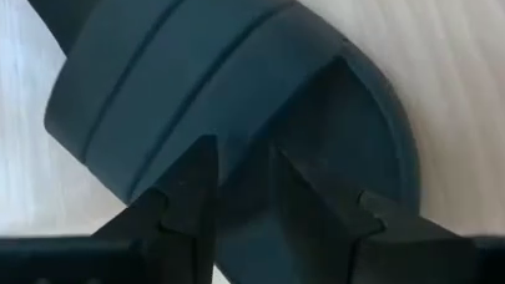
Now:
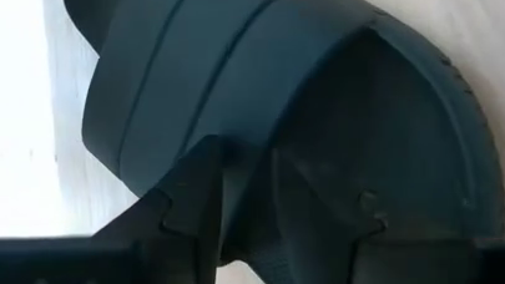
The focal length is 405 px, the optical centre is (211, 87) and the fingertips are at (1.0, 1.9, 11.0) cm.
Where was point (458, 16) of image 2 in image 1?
[365, 23]
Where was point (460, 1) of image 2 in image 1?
[368, 12]
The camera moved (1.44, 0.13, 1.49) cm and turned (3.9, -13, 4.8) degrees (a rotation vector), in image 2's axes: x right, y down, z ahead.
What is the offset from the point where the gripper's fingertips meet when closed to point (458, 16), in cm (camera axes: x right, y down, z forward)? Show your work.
Match in image 1: (365, 23)
Lens distortion: small
Without the rotation = (365, 23) rotated by (-3.9, 13, -4.8) degrees = (474, 27)
Disparity in x = 474 − 458 = 16 px
Pixels from centre = 474 − 211 = 263 px
Depth = (focal length × move right − pixels from centre × move ahead) ÷ disparity = (405 × 1.44 − 263 × 1.49) ÷ 16 = (583.2 − 391.87) ÷ 16 = 191.33 ÷ 16 = 12.0 cm
Right of the camera = (x − centre x) × depth ÷ focal length = (458 − 211) × 12.0 ÷ 405 = 7.3 cm
Down from the camera = (y − centre y) × depth ÷ focal length = (16 − 87) × 12.0 ÷ 405 = -2.1 cm
Offset = (right, down, depth) − fingertips = (7.3, -2.1, 12.0) − (1.0, 1.9, 11.0) = (6.3, -4.0, 1.0) cm
Would the fingertips close on that exact spot? no
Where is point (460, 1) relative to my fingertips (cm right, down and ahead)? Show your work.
Match in image 1: (368, 12)
Lens distortion: small, but the point shifts too little to triangulate reliably
Depth by eye ≈ 11.9 cm
Right of the camera = (x − centre x) × depth ÷ focal length = (460 − 211) × 11.9 ÷ 405 = 7.3 cm
Down from the camera = (y − centre y) × depth ÷ focal length = (1 − 87) × 11.9 ÷ 405 = -2.5 cm
Offset = (right, down, depth) − fingertips = (7.3, -2.5, 11.9) − (1.0, 1.9, 11.0) = (6.3, -4.4, 0.9) cm
Would the fingertips close on that exact spot? no
